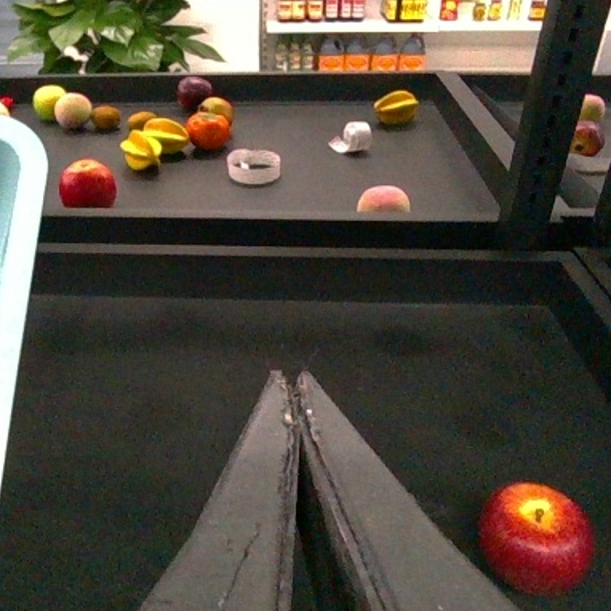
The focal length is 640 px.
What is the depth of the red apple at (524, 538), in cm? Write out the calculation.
Physical size ≈ 8.2 cm
Opposite edges: (480, 538), (592, 538)
Apparent size = 592 - 480 = 112 px
Depth = focal length × physical size / apparent size = 640 × 8.2 / 112 = 46.9 cm
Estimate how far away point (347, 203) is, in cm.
109.5
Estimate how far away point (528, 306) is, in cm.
81.7
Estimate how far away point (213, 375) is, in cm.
72.9
